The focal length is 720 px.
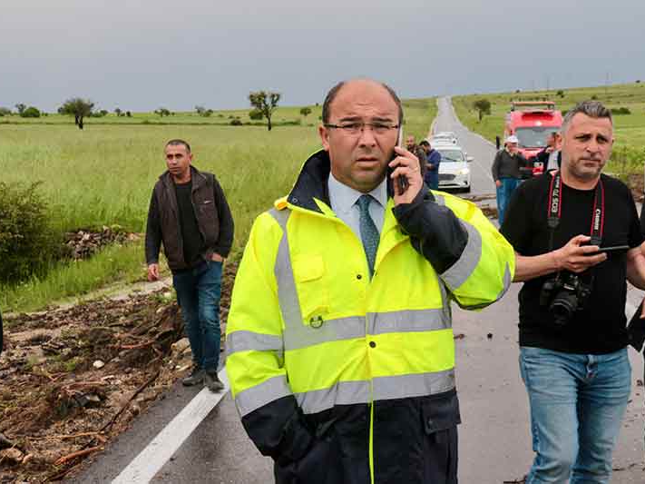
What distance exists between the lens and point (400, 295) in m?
2.25

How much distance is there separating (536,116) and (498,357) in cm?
1918

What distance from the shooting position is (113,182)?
19.1m

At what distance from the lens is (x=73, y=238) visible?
44.5 ft

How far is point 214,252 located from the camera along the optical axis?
6.19m

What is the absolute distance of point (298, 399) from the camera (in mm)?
2279

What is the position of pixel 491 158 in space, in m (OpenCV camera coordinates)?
(9.47, -4.68, 40.07)

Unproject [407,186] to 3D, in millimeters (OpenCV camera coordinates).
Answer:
(261, -170, 2193)

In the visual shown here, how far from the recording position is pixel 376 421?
2.19 metres

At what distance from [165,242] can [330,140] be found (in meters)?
4.03

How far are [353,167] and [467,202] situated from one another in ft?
1.52

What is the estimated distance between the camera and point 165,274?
1122 cm

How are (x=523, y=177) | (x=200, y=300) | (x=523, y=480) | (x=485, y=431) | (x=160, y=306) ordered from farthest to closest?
(x=523, y=177) → (x=160, y=306) → (x=200, y=300) → (x=485, y=431) → (x=523, y=480)

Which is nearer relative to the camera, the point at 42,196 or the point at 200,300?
the point at 200,300

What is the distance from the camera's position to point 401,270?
7.45ft

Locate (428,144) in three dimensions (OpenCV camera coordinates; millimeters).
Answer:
(2375, -2172, 16003)

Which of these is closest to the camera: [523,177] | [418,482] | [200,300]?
[418,482]

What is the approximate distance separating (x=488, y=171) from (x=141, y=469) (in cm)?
2871

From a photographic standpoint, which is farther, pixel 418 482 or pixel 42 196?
pixel 42 196

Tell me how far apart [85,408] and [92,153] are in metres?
26.3

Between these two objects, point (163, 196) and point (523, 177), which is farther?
point (523, 177)

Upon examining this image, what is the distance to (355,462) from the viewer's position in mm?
2172

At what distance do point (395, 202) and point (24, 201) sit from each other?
1058cm
